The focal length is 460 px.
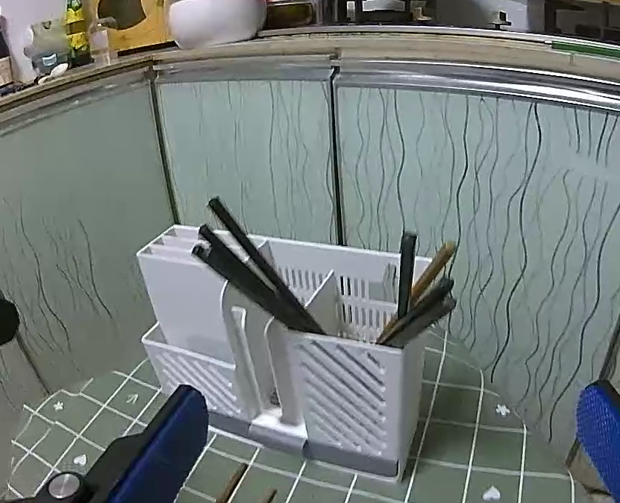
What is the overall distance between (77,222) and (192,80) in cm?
35.0

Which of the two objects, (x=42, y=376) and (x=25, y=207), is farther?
(x=42, y=376)

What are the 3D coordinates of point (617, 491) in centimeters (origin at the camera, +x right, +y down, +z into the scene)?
(6.4, 5.3, 7.3)

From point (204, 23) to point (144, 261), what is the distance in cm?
54.7

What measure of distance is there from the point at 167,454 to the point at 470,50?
21.26 inches

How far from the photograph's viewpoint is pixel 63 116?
2.433 feet

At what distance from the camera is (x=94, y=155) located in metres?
0.823

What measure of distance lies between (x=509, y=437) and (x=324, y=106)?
50.7cm

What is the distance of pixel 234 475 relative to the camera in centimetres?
38.0

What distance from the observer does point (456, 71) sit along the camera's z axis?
513 millimetres

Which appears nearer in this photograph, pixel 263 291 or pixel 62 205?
pixel 263 291

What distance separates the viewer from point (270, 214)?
0.826 m

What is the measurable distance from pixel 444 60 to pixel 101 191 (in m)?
0.687

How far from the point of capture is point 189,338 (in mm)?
394

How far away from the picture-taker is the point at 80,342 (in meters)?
0.880

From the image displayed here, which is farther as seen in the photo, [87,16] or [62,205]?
[87,16]

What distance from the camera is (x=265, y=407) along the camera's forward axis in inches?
14.66

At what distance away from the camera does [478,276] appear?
617 millimetres

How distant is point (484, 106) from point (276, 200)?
40.5 centimetres

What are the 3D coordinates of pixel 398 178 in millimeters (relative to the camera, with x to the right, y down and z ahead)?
(122, -104, 634)

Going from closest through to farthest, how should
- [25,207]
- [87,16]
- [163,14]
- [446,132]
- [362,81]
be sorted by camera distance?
[446,132] < [362,81] < [25,207] < [163,14] < [87,16]

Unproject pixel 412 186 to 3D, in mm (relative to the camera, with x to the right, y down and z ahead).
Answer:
(141, -91, 625)

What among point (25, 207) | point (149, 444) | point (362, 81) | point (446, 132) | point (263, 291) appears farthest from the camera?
point (25, 207)
